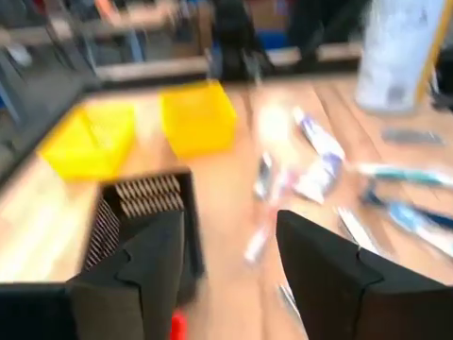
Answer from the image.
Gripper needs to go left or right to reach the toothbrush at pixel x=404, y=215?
right
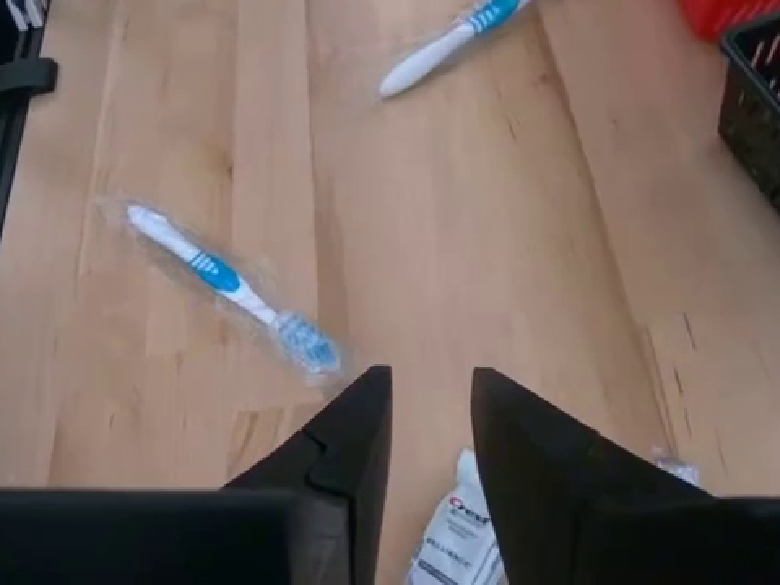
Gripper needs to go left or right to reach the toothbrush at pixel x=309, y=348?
left
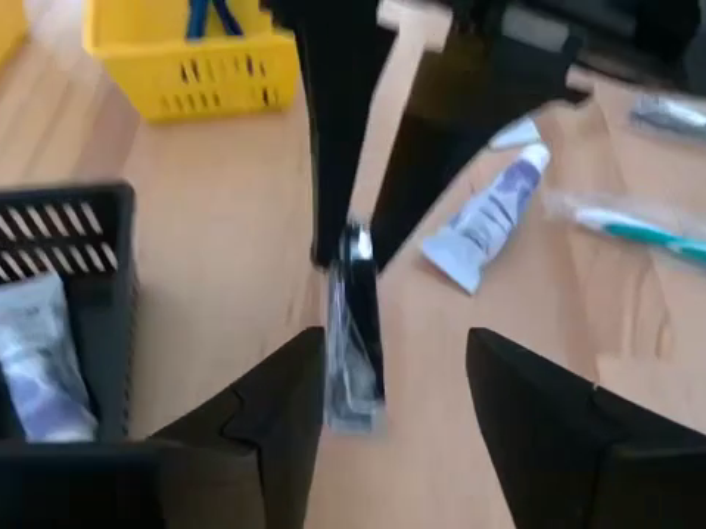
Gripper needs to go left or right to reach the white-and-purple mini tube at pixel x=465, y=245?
right
